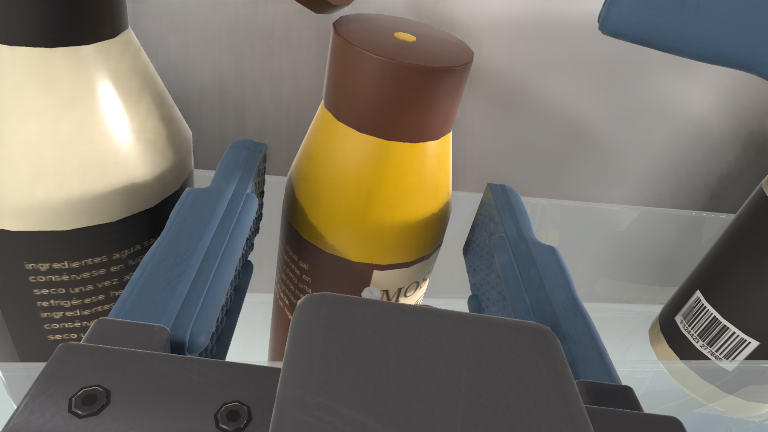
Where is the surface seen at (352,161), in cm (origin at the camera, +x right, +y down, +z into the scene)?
(-0.8, -1.4, 12.6)

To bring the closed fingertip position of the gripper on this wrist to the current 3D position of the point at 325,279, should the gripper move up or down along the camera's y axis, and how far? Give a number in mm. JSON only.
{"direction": "down", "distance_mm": 23}

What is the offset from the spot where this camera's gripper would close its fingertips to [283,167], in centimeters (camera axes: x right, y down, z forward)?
(-3.7, -1.5, 4.6)

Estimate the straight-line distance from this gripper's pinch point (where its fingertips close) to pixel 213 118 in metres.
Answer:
0.073

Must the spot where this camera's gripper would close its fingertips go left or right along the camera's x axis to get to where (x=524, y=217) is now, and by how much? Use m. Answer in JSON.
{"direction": "right", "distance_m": 0.043}

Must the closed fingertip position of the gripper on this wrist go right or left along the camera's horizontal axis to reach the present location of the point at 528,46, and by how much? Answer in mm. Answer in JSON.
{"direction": "right", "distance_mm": 58}

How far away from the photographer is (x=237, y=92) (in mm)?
181

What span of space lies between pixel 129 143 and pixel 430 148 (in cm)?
7.4

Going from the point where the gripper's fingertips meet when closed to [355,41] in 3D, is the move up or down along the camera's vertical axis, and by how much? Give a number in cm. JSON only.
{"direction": "up", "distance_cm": 3.6}

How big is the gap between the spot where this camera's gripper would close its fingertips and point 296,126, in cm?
5.5

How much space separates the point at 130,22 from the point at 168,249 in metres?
0.100

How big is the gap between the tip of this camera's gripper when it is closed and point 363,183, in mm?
31

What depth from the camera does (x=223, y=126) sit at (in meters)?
0.189

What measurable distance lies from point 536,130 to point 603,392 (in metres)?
0.140

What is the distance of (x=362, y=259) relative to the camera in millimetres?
136

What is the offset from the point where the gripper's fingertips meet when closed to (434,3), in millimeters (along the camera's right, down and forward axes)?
(21, -68, 14)

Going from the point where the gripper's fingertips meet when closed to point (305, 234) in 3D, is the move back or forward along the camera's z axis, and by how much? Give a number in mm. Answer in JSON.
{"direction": "back", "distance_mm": 19}

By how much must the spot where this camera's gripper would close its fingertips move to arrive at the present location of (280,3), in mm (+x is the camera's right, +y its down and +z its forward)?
(-30, -65, 6)

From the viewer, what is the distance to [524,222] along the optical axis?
138mm

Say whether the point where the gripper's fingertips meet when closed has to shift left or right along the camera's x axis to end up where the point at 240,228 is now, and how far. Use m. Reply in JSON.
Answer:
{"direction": "left", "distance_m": 0.029}
